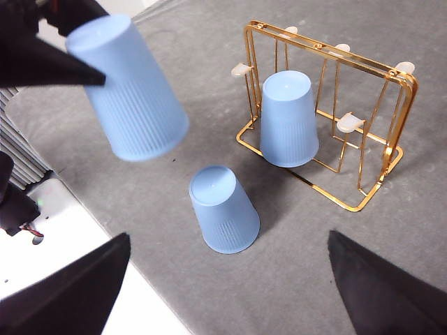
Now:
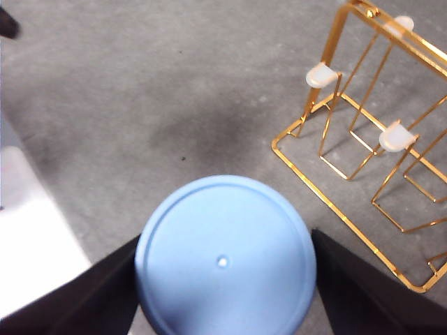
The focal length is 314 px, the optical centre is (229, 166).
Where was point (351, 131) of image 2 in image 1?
hidden
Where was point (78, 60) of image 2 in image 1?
[93, 114]
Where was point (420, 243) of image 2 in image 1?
[352, 178]
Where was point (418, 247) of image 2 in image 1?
[351, 181]
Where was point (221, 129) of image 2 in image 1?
[199, 136]
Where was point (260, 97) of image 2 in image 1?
[225, 110]
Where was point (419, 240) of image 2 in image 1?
[351, 177]
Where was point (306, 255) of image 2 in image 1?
moved
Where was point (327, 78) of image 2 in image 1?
[244, 70]
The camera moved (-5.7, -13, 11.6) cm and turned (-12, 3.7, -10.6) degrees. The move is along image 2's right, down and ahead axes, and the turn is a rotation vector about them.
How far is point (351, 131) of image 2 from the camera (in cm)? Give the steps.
In image 1: hidden, so can't triangulate
Depth ~ 39.8 cm
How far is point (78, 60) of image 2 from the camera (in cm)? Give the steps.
In image 1: (93, 114)
Lens distortion: small
With the camera's turn undone = (93, 114) rotated by (12, -3.7, 10.6) degrees = (77, 11)
Disparity in y = 11 - 60 = -49 px
Pixels from centre = 11 - 166 = -155 px
Depth = (focal length * move down - pixels from centre * move ahead) / disparity = (314 * (-13) - (-155) * 11.6) / (-49) = (-4082 - (-1798)) / (-49) = -2284 / (-49) = 46.6 cm
